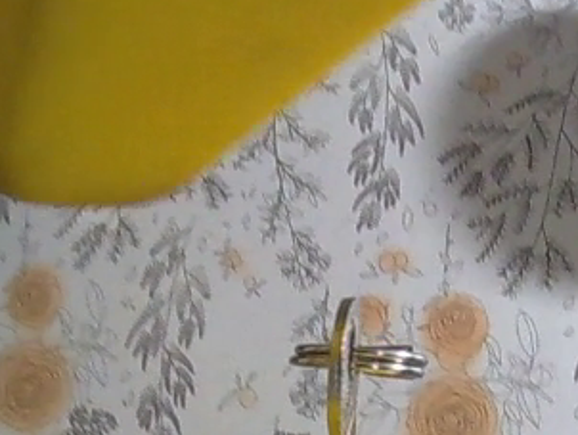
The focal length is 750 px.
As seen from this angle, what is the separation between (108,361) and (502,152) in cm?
20.8

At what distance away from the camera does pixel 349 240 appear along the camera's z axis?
347 mm

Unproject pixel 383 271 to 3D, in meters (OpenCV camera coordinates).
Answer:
(0.044, 0.025, 0.340)

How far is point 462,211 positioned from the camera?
342 mm

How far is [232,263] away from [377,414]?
9.7 cm

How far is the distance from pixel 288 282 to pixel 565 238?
0.421 feet

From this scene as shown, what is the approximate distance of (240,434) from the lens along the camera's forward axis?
329 millimetres

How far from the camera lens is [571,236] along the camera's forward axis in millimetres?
331

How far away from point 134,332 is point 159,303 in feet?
0.057

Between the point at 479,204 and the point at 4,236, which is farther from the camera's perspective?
the point at 4,236

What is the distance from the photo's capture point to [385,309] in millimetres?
335

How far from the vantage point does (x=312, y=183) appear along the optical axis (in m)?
0.359

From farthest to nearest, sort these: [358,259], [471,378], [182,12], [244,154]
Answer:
[244,154]
[358,259]
[471,378]
[182,12]

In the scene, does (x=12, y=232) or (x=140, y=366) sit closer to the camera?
(x=140, y=366)

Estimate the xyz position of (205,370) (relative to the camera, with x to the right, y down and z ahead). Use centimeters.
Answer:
(-3.8, 7.0, 34.0)

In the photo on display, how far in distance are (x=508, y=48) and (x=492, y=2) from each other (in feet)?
0.089

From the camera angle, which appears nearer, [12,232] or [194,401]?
[194,401]

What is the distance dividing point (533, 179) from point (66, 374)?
0.772 feet

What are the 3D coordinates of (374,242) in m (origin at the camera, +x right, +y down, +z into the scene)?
(0.040, 0.012, 0.345)

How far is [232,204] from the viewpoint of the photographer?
1.187 ft

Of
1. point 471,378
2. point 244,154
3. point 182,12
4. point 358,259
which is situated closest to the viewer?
point 182,12

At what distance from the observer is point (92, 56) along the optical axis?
4.1cm

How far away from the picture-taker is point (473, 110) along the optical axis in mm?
356
